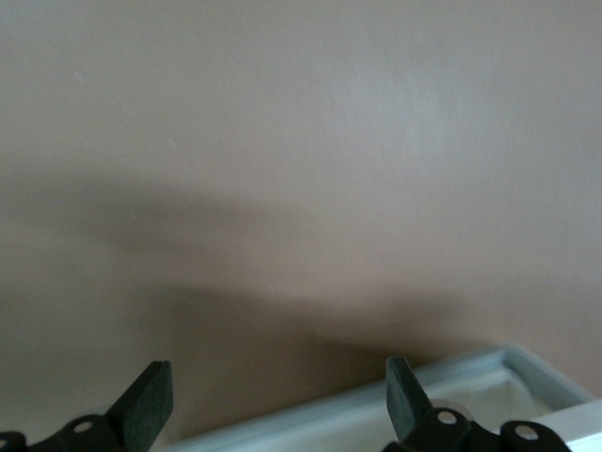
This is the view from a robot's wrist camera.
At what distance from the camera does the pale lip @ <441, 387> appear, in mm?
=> The pale lip @ <441, 387> sits about 249 millimetres away.
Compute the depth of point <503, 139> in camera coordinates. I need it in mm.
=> 246 millimetres or so.
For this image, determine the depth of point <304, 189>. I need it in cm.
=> About 24.1 centimetres from the camera.
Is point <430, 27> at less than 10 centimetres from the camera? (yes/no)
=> No
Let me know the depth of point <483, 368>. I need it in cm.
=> I'd estimate 25.7 centimetres.
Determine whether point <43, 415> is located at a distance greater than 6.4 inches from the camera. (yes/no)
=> Yes
